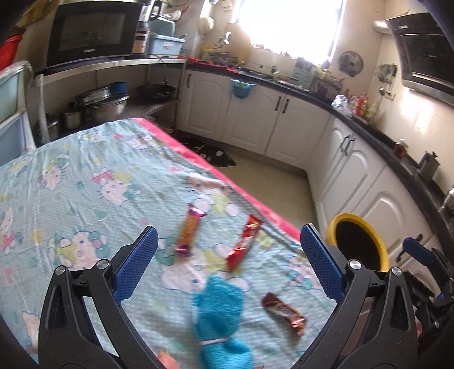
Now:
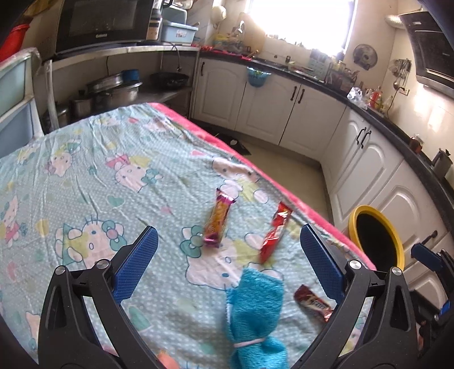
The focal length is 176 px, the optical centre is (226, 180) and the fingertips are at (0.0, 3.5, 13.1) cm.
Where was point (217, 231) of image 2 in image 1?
[187, 241]
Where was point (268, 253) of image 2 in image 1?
[236, 262]
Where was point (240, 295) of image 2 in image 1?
[204, 298]
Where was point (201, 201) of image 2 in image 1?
[175, 214]
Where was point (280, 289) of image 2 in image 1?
[238, 294]
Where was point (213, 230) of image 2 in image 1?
[184, 241]
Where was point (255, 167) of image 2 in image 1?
[229, 181]
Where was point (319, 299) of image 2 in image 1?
[286, 305]
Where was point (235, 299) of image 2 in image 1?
[200, 302]
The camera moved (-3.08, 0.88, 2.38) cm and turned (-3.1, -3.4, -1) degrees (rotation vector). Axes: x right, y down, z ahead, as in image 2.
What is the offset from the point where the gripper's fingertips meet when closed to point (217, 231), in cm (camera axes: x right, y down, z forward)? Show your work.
In image 1: (187, 241)
Lens distortion: too large to triangulate
Depth by eye ≈ 21.7 cm
Right of the camera = (x − centre x) × depth / focal length = (217 − 226) × 21.7 / 176 = -1.1 cm
Down from the camera = (y − centre y) × depth / focal length = (231 − 180) × 21.7 / 176 = 6.3 cm
From the fingertips = (right, down, depth) − fingertips = (-1.1, 6.3, 21.7) − (0.0, 3.5, 13.1) = (-1.1, 2.8, 8.6) cm
Between the fingers? no
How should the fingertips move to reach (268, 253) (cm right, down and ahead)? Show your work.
In image 1: (236, 262)
Lens distortion: too large to triangulate
Depth by eye ≈ 21.6 cm
Right of the camera ≈ 5.6 cm
Down from the camera ≈ 9.7 cm
From the fingertips = (right, down, depth) − fingertips = (5.6, 9.7, 21.6) − (0.0, 3.5, 13.1) = (5.6, 6.2, 8.5) cm
Between the fingers? no
